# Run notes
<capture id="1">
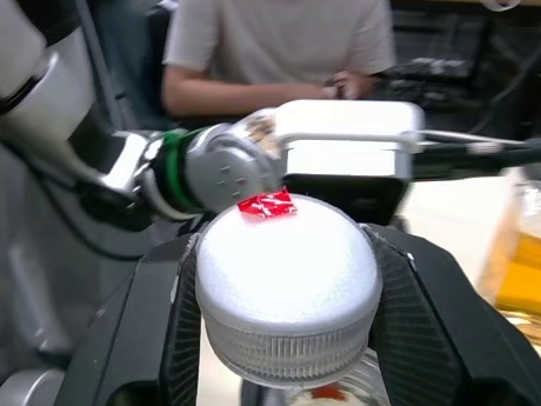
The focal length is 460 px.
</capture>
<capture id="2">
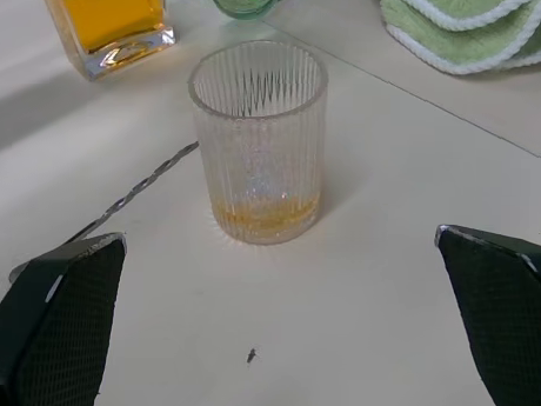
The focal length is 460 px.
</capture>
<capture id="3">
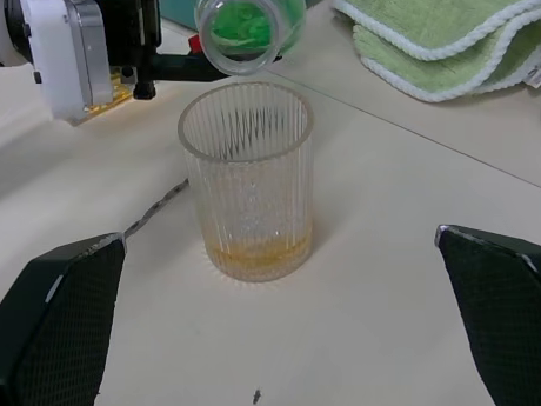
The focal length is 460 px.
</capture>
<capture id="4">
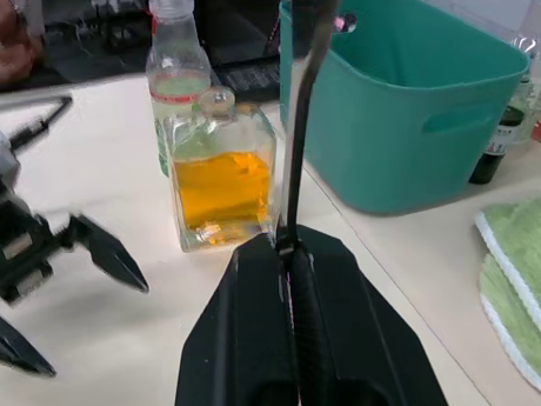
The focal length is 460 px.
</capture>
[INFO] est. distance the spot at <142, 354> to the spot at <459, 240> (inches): 13
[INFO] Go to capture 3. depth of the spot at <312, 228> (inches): 11
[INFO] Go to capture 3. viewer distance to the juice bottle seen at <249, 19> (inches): 9
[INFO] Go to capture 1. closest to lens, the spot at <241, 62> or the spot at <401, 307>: spot at <401, 307>
